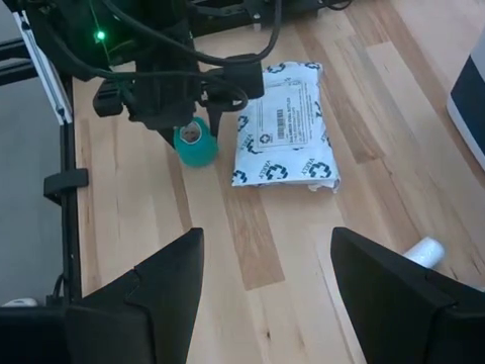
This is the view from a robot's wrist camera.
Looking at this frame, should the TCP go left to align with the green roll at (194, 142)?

Yes

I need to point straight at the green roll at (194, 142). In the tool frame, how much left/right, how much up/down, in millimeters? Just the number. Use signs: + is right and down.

(-62, 35)

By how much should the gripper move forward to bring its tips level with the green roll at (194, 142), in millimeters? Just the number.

288

